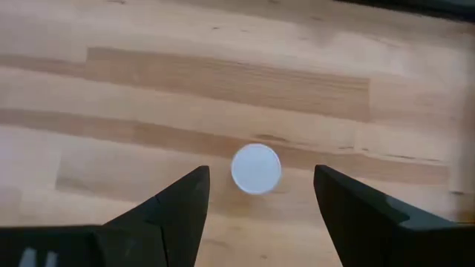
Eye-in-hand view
the white cap physical width - 0.026 m
the white cap z-depth - 0.125 m
